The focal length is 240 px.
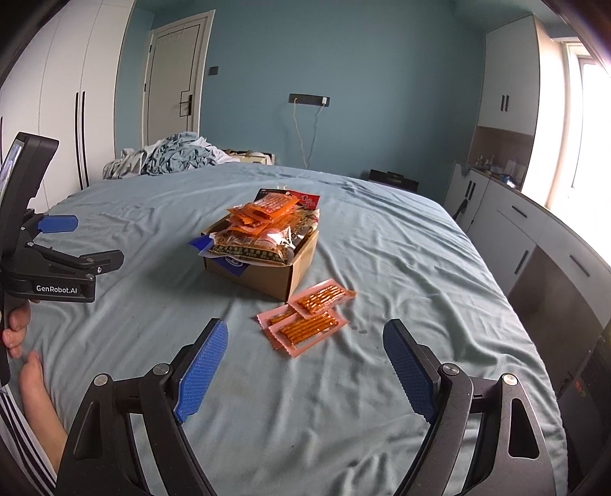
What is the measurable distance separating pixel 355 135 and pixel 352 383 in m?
1.938

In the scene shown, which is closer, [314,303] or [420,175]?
[314,303]

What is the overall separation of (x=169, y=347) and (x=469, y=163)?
2232mm

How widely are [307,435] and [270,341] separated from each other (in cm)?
11.2

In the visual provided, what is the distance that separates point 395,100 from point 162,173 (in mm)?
1783

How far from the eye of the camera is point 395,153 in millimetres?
1727

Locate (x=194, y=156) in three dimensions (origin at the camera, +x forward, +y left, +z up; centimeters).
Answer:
(96.7, 52.3, 50.3)

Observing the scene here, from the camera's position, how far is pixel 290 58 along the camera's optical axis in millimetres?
1471

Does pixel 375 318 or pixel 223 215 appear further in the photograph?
pixel 223 215

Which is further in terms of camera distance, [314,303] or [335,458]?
[314,303]

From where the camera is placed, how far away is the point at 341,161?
1838mm

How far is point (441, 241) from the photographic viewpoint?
1.714 ft

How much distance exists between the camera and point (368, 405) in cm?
18.5

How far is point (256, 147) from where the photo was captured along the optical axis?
1912mm

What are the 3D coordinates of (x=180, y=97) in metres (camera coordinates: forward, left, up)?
(1.734, 1.267, 1.674)

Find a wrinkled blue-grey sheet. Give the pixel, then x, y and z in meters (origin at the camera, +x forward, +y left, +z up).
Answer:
(401, 267), at (0.406, -0.174, -0.009)

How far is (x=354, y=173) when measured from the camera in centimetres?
186.7

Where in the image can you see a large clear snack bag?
(264, 248)

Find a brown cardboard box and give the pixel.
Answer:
(302, 267)

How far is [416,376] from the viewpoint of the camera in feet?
0.252
